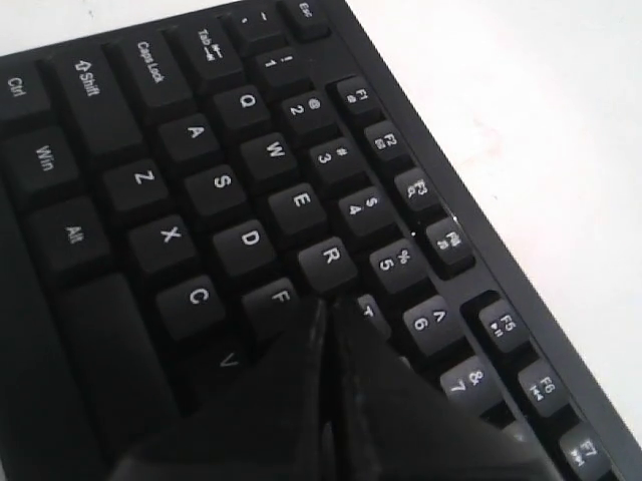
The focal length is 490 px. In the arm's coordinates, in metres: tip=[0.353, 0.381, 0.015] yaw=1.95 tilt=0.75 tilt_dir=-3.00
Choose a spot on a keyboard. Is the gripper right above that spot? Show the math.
Keyboard: pixel (190, 189)
Where the gripper would land: (316, 362)
Gap right in the image ≈ -0.038 m
Gap up in the image ≈ 0.046 m
Image right, in the arm's axes = (cos(yaw), sin(yaw)) = (cos(1.95), sin(1.95)) = (-0.370, 0.929)
Image up, in the arm's axes = (-sin(yaw), cos(yaw)) = (-0.929, -0.370)
Move = gap right · image right + gap up · image up = -0.038 · (-0.370, 0.929) + 0.046 · (-0.929, -0.370) = (-0.029, -0.052) m
New position = tip + move = (0.353, 0.381) + (-0.029, -0.052) = (0.324, 0.329) m
Length of the move = √((-0.029)² + (-0.052)²) = 0.060 m
Lined up (within 0.02 m)? 0.060 ≥ 0.02, so no
